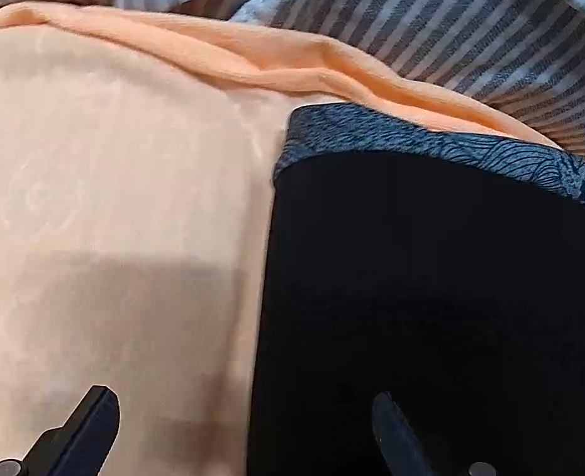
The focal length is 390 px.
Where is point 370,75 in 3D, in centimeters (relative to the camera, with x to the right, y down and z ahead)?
(5.2, -10.5, 23.2)

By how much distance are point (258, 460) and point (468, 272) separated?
11.6 centimetres

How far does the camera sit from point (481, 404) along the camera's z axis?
0.456 feet

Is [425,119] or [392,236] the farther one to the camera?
[425,119]

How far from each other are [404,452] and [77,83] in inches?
9.34

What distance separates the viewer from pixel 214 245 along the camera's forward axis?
20.0cm

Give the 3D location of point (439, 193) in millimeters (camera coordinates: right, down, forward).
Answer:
(64, -20, 160)

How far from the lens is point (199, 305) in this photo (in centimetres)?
18.8

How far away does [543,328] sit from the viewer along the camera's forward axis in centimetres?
15.2

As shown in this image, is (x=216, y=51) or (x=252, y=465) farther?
(x=216, y=51)

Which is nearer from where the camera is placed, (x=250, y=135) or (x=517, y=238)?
(x=517, y=238)

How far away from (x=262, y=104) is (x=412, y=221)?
0.120 meters

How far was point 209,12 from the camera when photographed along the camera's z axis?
7.71 inches

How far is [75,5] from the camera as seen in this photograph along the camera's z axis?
0.183 metres

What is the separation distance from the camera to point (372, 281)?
151 millimetres

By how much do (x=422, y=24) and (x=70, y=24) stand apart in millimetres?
208

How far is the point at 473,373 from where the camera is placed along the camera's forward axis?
0.466ft

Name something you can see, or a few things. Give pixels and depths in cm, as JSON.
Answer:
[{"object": "peach blanket", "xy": [0, 247], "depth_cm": 15.8}, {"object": "black pants", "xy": [453, 323], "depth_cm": 14.7}]
